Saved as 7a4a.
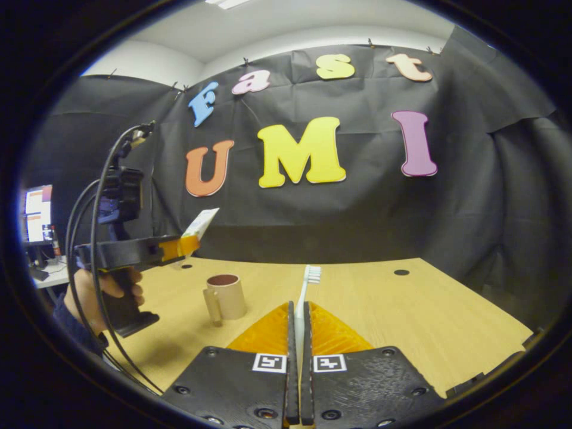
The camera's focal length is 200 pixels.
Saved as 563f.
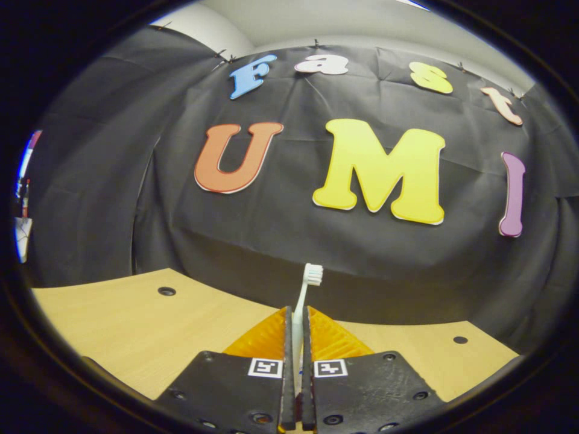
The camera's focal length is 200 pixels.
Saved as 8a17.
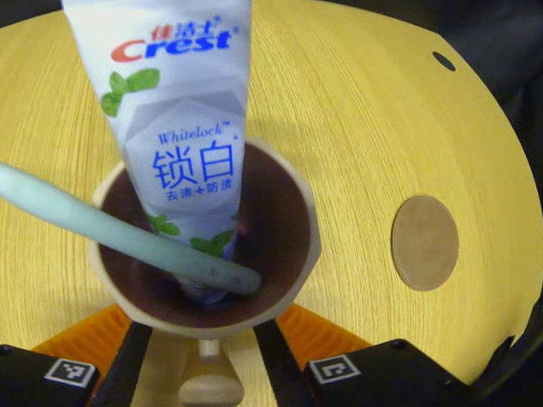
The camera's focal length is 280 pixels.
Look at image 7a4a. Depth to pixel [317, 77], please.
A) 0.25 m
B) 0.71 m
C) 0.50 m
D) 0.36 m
B) 0.71 m

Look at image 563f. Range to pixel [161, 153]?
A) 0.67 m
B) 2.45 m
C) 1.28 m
A) 0.67 m

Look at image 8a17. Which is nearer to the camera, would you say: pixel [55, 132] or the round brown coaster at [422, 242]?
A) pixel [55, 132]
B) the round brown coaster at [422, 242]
A) pixel [55, 132]

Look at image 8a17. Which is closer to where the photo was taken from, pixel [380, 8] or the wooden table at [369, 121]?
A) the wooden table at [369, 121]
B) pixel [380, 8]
A) the wooden table at [369, 121]

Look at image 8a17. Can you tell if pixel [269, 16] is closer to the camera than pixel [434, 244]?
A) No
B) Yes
A) No

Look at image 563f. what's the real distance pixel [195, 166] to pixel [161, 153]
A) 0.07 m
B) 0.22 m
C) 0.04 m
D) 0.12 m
B) 0.22 m

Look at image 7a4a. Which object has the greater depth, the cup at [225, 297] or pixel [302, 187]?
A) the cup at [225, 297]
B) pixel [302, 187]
B) pixel [302, 187]

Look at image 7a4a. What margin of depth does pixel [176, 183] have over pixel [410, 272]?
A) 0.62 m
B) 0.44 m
B) 0.44 m

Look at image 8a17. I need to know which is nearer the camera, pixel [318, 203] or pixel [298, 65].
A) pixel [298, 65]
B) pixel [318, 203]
B) pixel [318, 203]

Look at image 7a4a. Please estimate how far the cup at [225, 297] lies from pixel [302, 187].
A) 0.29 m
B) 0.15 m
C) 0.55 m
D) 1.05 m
C) 0.55 m

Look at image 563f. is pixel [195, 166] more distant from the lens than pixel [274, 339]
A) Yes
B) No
A) Yes

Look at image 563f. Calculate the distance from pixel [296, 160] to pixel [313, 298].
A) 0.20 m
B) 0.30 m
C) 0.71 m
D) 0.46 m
D) 0.46 m

